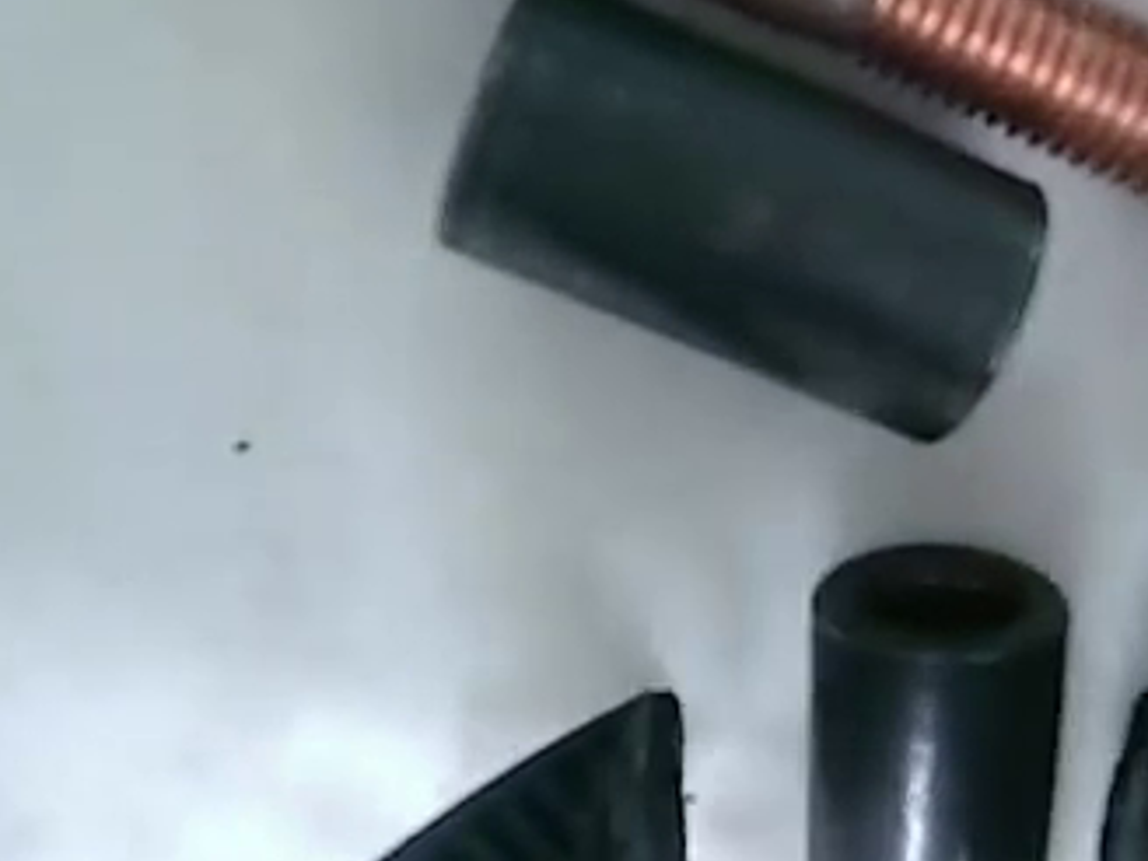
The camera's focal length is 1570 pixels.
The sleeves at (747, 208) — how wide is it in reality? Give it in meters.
It measures about 0.021 meters.

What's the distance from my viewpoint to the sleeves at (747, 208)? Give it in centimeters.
That's 11.3 centimeters.

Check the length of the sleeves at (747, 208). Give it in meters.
0.043 meters end to end.

